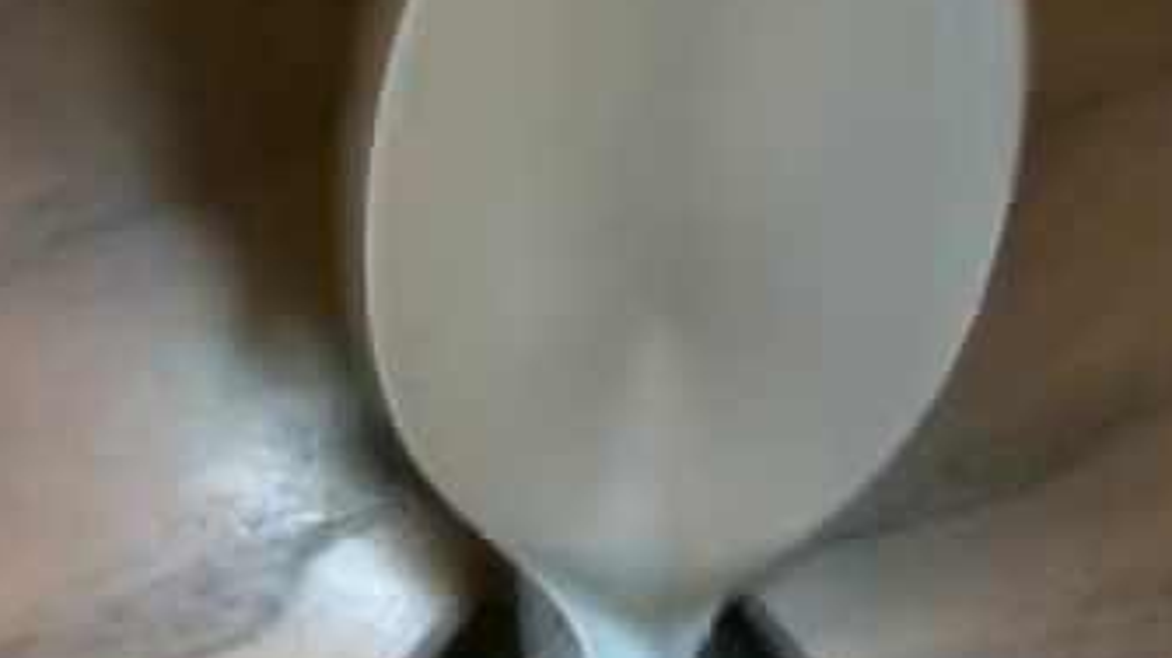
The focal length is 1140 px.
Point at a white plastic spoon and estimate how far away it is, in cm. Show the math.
Location: (683, 274)
Edges: (348, 273), (988, 273)
Apparent size = 988 - 348 = 640 px
Actual size ≈ 4.4 cm
Depth = focal length × actual size / apparent size = 1140 × 4.4 / 640 = 7.8 cm
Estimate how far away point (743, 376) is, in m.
0.081
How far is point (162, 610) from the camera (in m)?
0.094
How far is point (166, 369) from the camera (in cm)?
8.3
